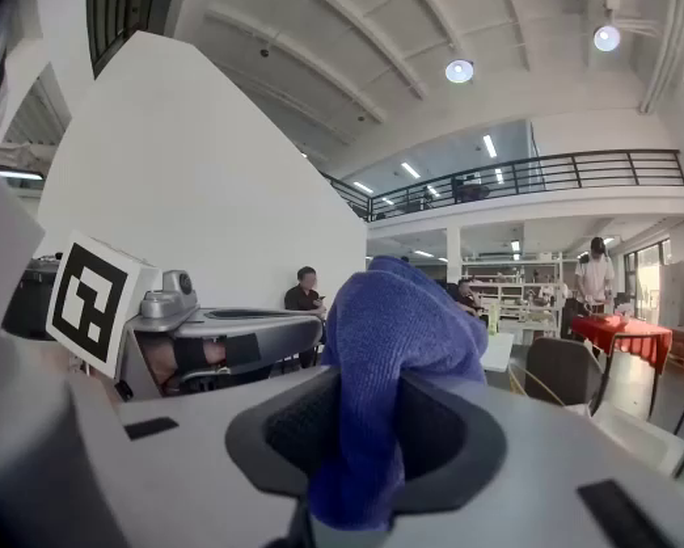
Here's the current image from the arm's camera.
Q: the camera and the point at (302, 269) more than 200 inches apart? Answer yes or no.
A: no
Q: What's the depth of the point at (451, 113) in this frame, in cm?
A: 363.5
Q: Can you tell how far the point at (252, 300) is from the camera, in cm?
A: 193.2
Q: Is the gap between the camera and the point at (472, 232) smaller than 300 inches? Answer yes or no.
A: yes
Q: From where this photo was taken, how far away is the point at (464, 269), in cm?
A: 387.8
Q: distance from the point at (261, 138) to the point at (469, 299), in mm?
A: 3706
